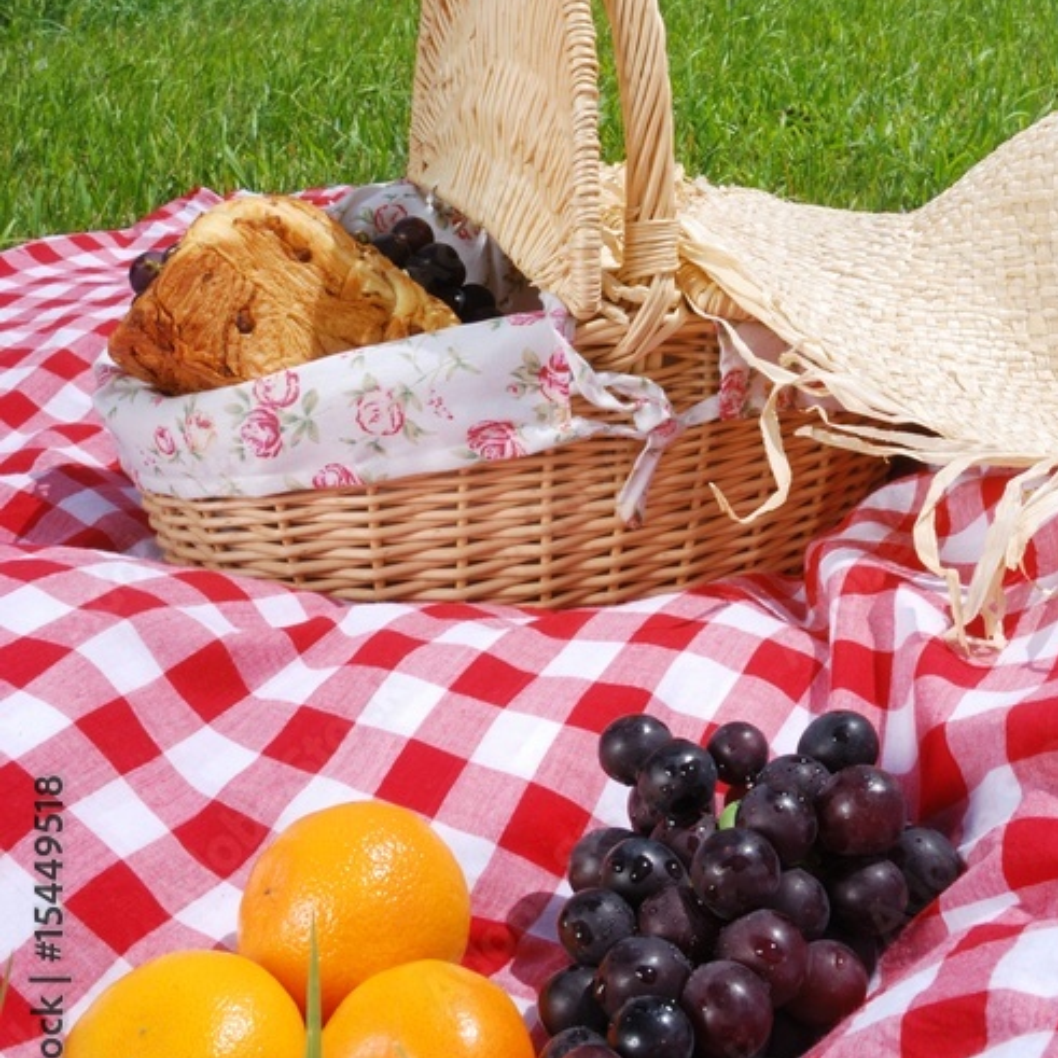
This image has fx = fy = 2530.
Query: What is the distance between the camera and the wicker picnic basket at pixel (572, 253)? A rough figure will do. Don't use digits.
Result: one hundred seven centimetres
Query: Between the bunch of dark purple grapes at pixel (720, 934) and the woven basket lid at pixel (511, 61), what's closest to the camera?
Result: the bunch of dark purple grapes
Query: what depth is the floral fabric liner at pixel (406, 395) at
A rough figure will do. Don't use digits.
Result: one hundred seven centimetres
